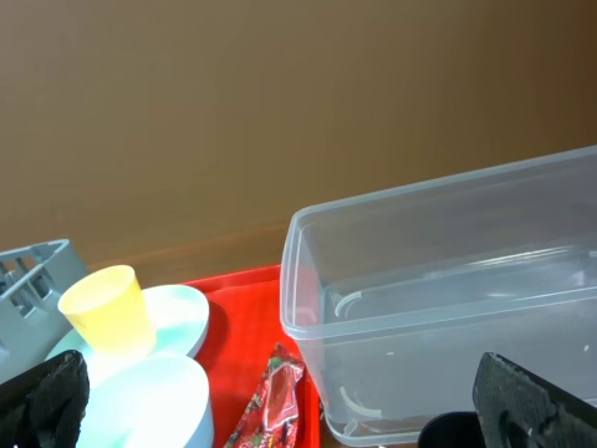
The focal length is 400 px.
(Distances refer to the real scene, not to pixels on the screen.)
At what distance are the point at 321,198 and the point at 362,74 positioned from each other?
0.186 meters

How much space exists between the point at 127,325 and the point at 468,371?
29.4 cm

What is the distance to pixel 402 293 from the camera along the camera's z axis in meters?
0.405

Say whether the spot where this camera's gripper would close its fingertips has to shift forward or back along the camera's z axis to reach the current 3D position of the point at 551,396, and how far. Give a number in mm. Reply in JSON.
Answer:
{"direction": "back", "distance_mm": 22}

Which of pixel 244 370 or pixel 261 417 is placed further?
pixel 244 370

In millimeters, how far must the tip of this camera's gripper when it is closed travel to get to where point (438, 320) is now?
160

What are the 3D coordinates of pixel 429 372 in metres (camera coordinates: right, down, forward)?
(0.083, 0.095, 0.260)

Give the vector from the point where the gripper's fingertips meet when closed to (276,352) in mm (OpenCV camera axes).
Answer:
(-15, 79, 261)

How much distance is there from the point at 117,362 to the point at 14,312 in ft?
0.397

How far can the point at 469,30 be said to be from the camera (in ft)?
1.701

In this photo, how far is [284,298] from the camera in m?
0.273

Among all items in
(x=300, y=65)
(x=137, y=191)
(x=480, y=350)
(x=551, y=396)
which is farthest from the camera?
(x=137, y=191)

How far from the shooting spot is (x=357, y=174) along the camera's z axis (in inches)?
23.70

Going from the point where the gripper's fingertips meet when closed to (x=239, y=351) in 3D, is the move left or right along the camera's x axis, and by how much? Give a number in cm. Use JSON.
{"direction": "left", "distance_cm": 5.3}

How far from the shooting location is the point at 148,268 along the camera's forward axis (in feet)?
1.997

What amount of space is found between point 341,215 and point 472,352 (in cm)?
17.4

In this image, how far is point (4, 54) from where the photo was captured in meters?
0.546

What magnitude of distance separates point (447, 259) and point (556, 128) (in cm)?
31.0

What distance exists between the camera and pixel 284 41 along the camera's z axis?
0.530 metres

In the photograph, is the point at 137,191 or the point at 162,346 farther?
the point at 137,191

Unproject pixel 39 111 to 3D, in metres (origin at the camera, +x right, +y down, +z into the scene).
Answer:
(-0.385, -0.167, 0.578)

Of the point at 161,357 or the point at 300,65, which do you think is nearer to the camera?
the point at 161,357

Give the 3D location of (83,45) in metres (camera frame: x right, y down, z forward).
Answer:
(-0.296, -0.246, 0.538)

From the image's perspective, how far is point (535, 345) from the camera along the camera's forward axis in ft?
0.789

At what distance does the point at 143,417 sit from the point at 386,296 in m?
0.246

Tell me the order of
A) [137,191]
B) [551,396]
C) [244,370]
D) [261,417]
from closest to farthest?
[551,396] → [261,417] → [244,370] → [137,191]

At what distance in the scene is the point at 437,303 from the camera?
0.383 metres
